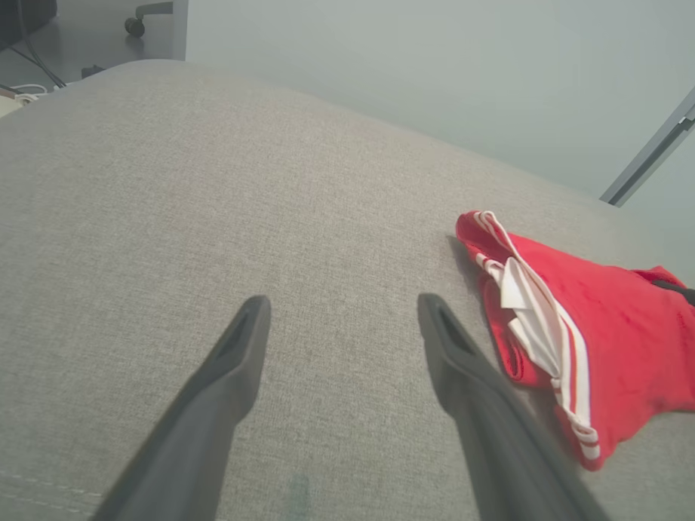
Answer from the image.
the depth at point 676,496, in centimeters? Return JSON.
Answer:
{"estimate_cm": 20.3}
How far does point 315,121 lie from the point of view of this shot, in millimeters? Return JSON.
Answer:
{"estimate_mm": 399}
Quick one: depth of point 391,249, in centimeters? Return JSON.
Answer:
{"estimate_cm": 26.7}
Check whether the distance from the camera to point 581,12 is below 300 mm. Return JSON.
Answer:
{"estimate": false}
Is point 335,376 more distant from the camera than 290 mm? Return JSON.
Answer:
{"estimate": false}
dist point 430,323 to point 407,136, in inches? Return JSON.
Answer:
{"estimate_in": 16.0}
